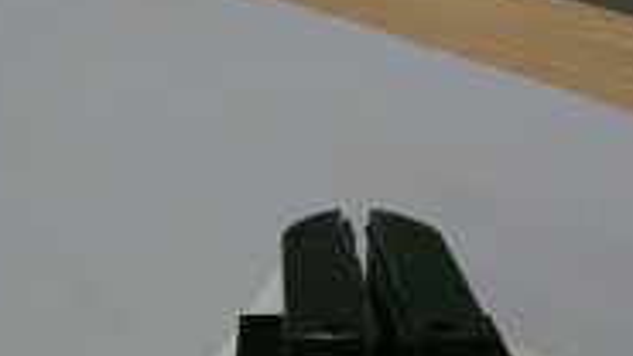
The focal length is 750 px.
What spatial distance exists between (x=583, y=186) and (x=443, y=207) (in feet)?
0.164

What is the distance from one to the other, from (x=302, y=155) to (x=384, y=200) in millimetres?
38

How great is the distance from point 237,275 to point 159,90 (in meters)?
0.108

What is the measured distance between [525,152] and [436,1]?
0.140m

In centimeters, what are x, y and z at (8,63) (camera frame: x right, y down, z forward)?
(-14.0, -5.2, 33.5)

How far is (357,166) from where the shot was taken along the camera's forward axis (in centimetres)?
27.5

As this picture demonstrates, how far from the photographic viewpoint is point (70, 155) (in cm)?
28.7

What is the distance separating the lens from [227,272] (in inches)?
9.55

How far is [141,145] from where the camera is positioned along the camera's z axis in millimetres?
290

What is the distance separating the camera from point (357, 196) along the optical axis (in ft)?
0.865

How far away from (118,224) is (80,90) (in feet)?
0.275

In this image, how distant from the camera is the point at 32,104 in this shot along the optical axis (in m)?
0.312

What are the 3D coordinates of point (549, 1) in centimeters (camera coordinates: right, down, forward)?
(11.7, -8.9, 38.7)

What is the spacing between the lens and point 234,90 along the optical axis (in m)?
0.311

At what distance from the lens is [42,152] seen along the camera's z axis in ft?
0.949

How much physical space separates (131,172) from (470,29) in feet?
0.610

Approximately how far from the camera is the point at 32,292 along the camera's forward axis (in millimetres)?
240

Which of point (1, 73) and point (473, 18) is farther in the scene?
point (473, 18)

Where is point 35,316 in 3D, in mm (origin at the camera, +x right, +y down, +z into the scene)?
(-90, 44, 232)
